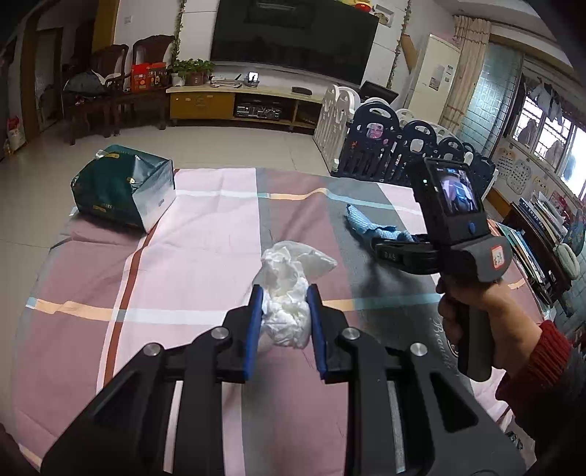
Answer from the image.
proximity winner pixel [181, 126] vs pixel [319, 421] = pixel [319, 421]
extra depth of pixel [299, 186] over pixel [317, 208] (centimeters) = 5.5
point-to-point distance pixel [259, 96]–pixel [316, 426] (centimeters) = 222.5
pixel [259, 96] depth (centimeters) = 180.5
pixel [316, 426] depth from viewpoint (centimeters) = 13.7
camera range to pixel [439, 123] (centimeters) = 201.5
